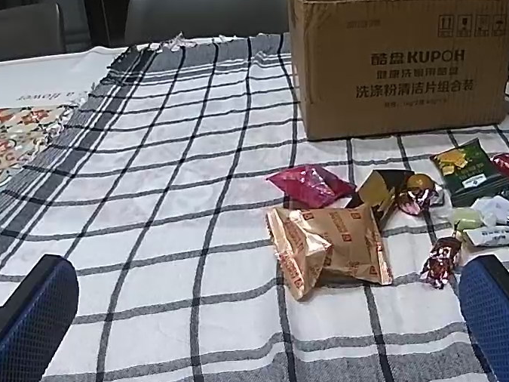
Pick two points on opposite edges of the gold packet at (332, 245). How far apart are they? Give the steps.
Actual span: about 7.6 cm
Edge pixels: (276, 255), (380, 237)
Span in pixels = sqrt((380 - 276)^2 + (255 - 237)^2) = 106 px
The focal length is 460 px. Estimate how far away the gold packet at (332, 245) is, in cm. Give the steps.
Depth = focal length * actual span / span in pixels = 460 * 7.6 / 106 = 33.0 cm
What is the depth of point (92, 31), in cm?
183.9
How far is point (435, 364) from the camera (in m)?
0.237
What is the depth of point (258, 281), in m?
0.318
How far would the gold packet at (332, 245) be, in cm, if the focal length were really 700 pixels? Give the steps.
Depth = focal length * actual span / span in pixels = 700 * 7.6 / 106 = 50.2 cm
